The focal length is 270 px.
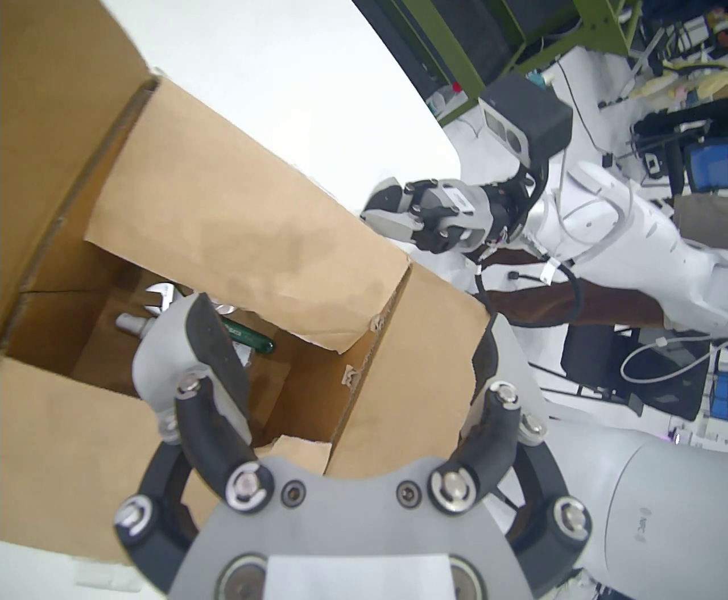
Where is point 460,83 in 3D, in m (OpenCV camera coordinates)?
(0.314, -0.640, 0.754)

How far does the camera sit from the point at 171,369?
8.3 centimetres

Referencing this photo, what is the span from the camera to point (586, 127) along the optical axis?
6.354ft

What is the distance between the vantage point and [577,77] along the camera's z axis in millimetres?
1930

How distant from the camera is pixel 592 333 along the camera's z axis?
1242 mm

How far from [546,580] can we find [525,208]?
27.5 cm

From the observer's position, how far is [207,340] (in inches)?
3.78

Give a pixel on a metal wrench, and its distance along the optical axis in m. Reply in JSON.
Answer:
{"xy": [166, 292], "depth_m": 0.280}

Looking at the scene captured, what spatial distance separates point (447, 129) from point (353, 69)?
1.123m

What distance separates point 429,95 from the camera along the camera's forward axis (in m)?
1.035

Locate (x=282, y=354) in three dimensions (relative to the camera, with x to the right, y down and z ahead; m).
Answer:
(-0.090, 0.067, 0.353)

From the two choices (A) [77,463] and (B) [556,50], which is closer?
(A) [77,463]

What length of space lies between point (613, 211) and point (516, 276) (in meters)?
1.421

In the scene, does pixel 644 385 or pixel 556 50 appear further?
pixel 644 385

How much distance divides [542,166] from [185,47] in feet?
1.335

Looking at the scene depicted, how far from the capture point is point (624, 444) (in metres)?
0.347

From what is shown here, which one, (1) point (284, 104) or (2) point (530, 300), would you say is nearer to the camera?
(1) point (284, 104)

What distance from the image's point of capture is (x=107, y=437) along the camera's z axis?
15.8 cm
